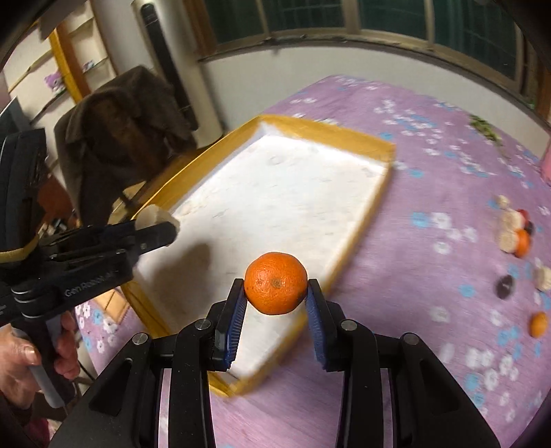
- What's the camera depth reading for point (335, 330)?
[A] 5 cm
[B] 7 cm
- B
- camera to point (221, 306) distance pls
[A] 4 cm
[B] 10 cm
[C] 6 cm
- B
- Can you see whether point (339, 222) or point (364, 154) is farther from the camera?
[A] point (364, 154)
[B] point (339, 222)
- A
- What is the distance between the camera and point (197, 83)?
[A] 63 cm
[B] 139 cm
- B
